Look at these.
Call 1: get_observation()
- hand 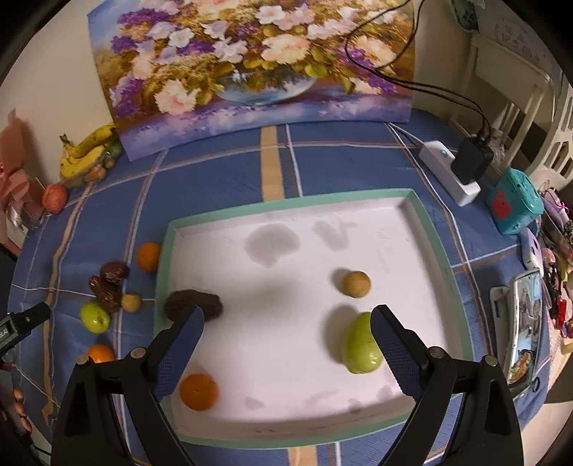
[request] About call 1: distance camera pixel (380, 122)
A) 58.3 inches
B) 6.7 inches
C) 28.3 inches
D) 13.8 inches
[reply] D)
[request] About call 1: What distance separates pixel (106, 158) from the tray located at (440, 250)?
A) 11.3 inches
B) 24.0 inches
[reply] B)
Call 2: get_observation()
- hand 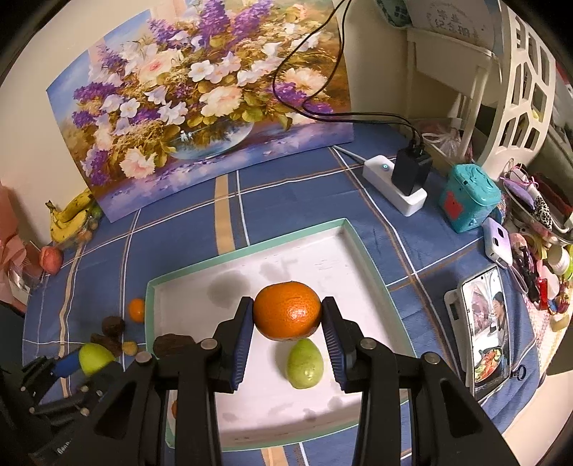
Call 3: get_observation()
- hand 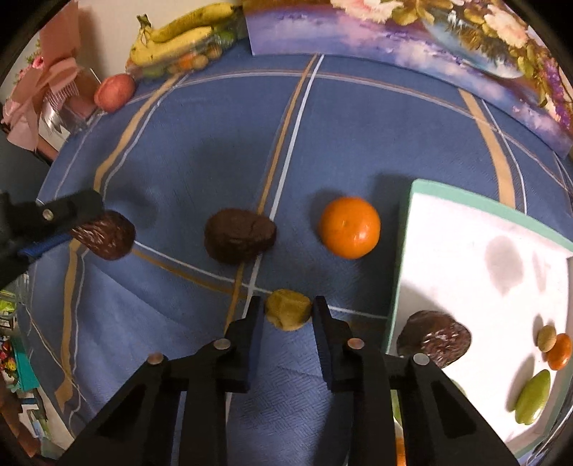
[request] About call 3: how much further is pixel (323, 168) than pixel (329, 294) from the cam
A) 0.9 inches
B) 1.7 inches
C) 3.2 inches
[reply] A)
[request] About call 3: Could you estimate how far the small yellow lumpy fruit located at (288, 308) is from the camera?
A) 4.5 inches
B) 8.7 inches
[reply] A)
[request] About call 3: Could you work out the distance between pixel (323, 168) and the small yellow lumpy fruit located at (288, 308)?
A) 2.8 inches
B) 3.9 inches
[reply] B)
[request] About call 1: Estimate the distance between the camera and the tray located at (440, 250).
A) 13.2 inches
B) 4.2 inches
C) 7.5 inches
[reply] C)
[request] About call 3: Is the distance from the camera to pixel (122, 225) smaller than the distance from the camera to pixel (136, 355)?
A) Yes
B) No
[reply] A)
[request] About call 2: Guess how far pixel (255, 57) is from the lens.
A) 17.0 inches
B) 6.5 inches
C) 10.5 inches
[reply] C)
